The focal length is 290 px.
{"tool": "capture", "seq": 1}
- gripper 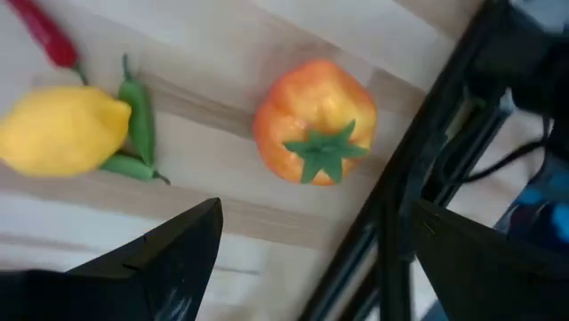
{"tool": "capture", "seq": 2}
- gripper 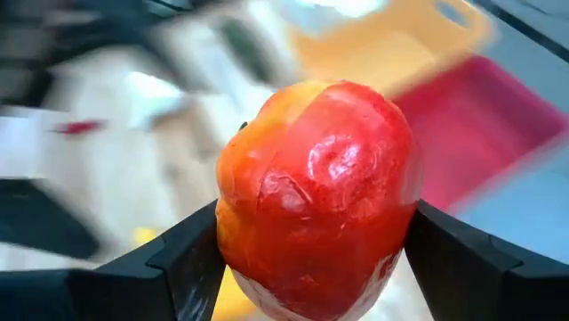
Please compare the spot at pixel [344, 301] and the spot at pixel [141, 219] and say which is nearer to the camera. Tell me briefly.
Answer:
The spot at pixel [344, 301], by the look of it.
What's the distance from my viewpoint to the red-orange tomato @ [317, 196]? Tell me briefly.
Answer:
Somewhere near 6.5 cm.
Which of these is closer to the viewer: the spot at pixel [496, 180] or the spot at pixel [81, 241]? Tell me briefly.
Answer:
Looks like the spot at pixel [81, 241].
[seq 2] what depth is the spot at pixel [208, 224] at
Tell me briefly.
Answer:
Maybe 8.2 cm.
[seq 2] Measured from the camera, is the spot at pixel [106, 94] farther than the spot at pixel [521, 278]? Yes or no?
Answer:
Yes
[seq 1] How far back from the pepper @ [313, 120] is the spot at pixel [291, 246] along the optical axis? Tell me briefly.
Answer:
Around 11.8 cm deeper.
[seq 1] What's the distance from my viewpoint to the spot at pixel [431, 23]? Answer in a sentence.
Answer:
That's 21.8 cm.
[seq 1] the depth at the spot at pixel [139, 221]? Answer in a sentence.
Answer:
It's roughly 23.3 cm from the lens.
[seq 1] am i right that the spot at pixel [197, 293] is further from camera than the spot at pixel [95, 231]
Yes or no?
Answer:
No
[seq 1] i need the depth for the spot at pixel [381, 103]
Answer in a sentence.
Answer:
It's about 23.8 cm away.
